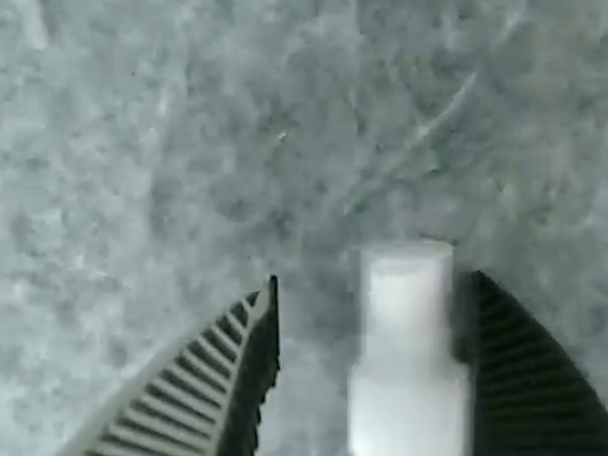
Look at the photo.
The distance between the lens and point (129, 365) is 5.3 in.
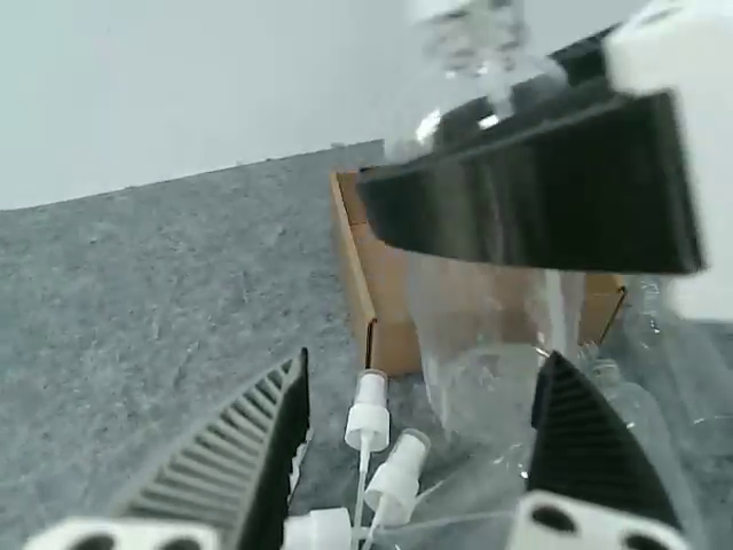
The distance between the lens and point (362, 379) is 10.5 in.
